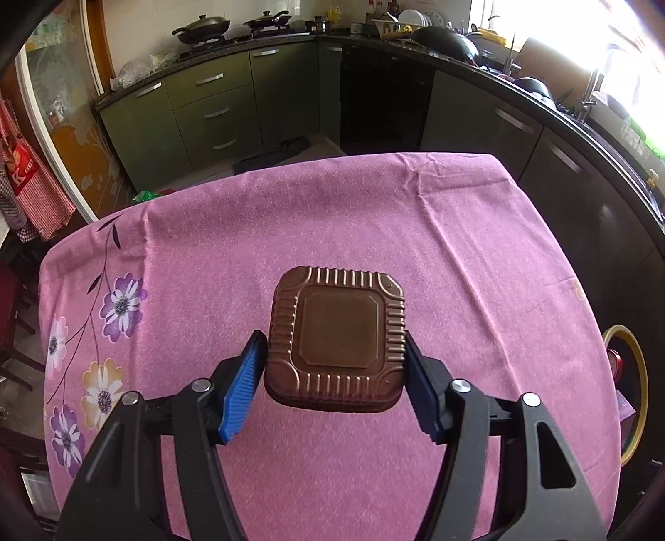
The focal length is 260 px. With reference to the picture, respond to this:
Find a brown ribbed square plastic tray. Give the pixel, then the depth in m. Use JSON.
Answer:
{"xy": [337, 338], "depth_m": 0.101}

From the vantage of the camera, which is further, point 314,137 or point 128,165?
point 314,137

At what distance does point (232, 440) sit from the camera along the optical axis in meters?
0.125

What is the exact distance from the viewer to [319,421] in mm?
134

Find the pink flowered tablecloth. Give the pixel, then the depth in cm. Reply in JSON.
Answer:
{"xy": [374, 217], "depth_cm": 22.2}

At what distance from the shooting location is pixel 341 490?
0.109 meters

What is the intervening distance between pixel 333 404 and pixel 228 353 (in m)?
0.096

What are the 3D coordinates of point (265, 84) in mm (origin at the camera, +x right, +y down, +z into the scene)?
(-366, -1062, 1129)

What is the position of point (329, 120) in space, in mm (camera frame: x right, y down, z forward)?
(-4, -932, 1380)

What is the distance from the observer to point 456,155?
0.819 ft

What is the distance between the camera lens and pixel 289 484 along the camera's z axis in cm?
11.1

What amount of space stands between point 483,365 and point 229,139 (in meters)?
1.616

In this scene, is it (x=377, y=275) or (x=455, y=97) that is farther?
(x=455, y=97)

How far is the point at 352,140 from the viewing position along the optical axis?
126.8cm

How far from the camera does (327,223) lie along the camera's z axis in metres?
0.217

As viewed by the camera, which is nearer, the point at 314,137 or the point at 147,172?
the point at 147,172

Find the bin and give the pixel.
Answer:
[637, 374]

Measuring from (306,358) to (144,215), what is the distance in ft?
0.719

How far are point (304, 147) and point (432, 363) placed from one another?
1.686 meters

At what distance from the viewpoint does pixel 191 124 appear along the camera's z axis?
1110mm
